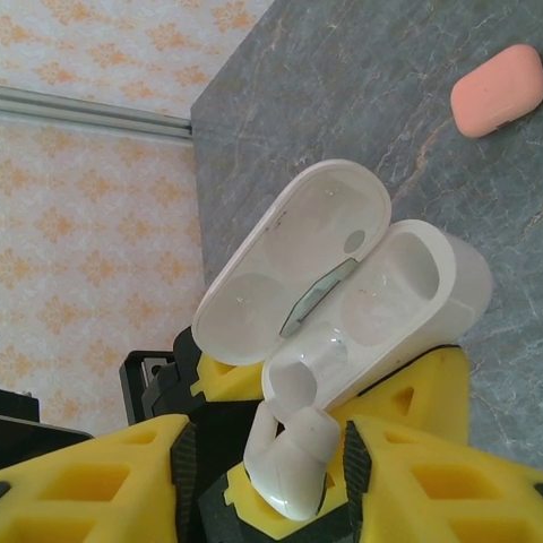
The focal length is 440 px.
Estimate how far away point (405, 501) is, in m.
0.058
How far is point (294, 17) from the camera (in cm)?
50.8
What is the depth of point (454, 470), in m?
0.069
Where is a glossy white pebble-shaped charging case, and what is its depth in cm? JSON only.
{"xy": [404, 283], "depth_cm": 9.5}
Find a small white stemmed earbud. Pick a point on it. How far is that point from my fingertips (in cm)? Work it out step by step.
Where the fingertips would meet: at (269, 434), depth ≈ 9.3 cm
Small white stemmed earbud: at (293, 473), depth ≈ 9.0 cm
Ahead = object depth − fingertip depth = 9.0 − 9.3 = -0.3 cm
Right of the fingertips ≈ 0.5 cm
Down from the fingertips ≈ 0.7 cm
Straight-line distance = √(ahead² + right² + down²) = √((-0.3)² + 0.5² + 0.7²) = 0.9 cm
